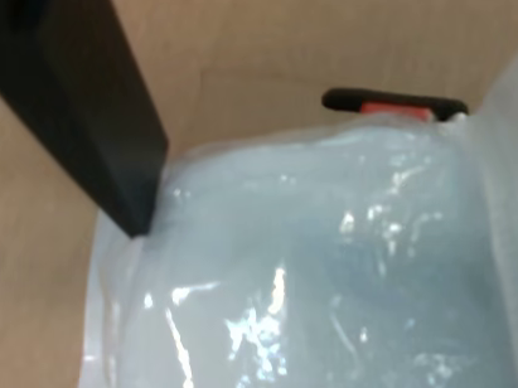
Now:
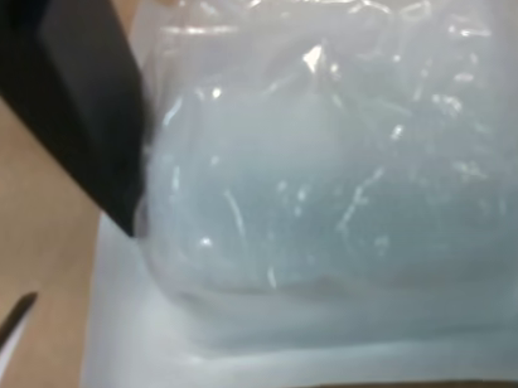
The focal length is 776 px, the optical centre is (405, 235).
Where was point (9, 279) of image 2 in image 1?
out of view
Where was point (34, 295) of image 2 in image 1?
out of view
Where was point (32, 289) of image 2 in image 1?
out of view
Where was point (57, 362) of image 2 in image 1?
out of view
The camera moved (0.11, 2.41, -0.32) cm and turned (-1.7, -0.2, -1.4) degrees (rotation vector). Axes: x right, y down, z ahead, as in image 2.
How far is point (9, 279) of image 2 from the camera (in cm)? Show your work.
Same point in image 1: out of view, so can't triangulate
Depth: about 12.4 cm
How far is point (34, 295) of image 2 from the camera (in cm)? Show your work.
Same point in image 1: out of view, so can't triangulate
Depth: about 12.2 cm
